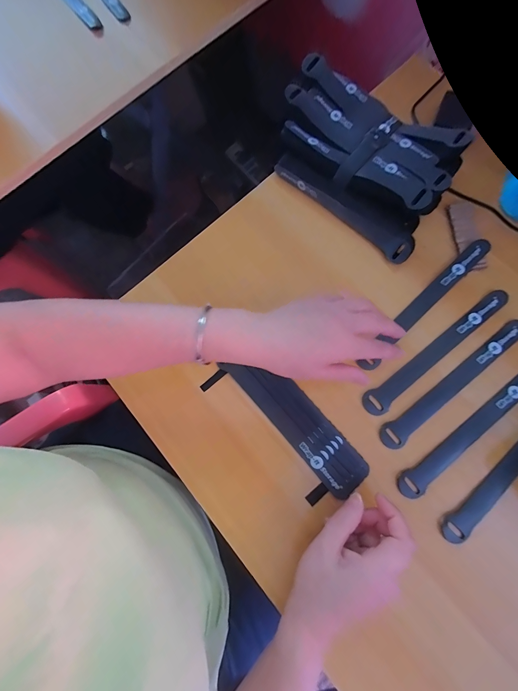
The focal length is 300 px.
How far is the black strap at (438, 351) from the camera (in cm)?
33.8
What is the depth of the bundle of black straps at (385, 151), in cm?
36.9
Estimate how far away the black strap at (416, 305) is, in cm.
35.1
